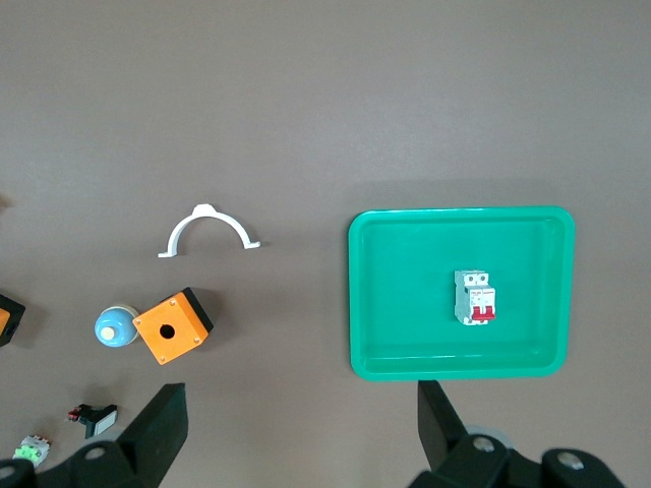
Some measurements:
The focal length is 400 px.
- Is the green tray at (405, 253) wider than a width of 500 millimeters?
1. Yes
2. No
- 2.
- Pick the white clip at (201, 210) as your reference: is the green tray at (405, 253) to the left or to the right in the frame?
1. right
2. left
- 1.
